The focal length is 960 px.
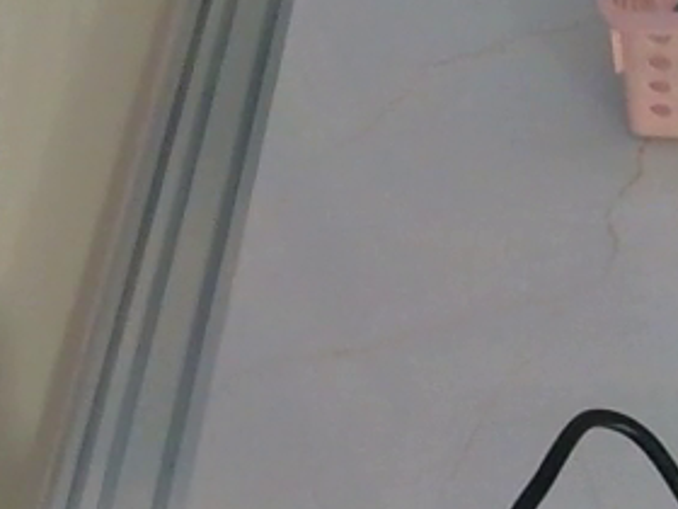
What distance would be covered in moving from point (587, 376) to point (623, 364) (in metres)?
0.015

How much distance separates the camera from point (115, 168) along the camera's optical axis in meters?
0.569

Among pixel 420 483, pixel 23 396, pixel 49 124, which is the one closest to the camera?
pixel 420 483

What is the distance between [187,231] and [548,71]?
7.92 inches

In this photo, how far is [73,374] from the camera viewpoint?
1.642ft

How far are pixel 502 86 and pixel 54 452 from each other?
291 mm

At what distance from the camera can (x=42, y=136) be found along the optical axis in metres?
0.512

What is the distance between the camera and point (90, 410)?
1.569 feet

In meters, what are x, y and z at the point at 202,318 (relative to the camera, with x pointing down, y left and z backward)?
(0.033, 0.069, -0.478)

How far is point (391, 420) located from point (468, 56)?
7.91 inches

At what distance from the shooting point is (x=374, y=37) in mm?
532

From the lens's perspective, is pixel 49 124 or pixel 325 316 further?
pixel 49 124

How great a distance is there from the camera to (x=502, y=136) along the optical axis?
0.470 meters

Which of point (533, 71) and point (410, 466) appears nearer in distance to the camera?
point (410, 466)

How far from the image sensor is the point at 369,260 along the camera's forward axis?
0.456 m

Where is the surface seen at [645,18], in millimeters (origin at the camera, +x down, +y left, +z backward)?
(-88, -116, -373)

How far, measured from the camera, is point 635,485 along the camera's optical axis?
360mm

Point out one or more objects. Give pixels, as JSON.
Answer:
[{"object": "thin black cable", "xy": [596, 422]}]
